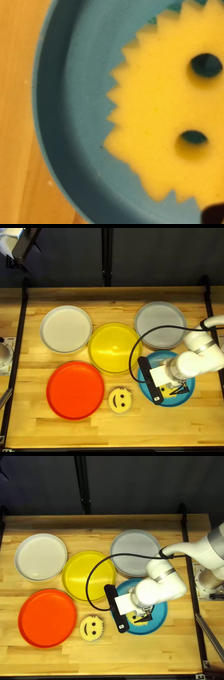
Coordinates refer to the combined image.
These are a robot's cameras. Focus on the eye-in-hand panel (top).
- Need depth of the point at (131,194) from the camera. A rough figure will do.
- approx. 243mm
- Looking at this photo, what's the depth of the sponge seen at (158,94)? A rough figure will do.
- approx. 163mm
- Report the depth value at the point at (44,36). A rough figure will do.
- approx. 168mm
- Please estimate how far the sponge seen at (158,94) lies from the point at (73,201). A rough figure will do.
- approx. 90mm
- Give me the depth of the point at (90,173). A rough figure will do.
- approx. 231mm
- Depth of the point at (73,201) from the viewer? A rough figure will do.
- approx. 216mm
- How far does the point at (217,71) sit from the point at (207,98)? A rough figure will do.
- approx. 24mm
- Find the distance between the point at (217,71) and the camera. A rough figure will do.
- approx. 175mm
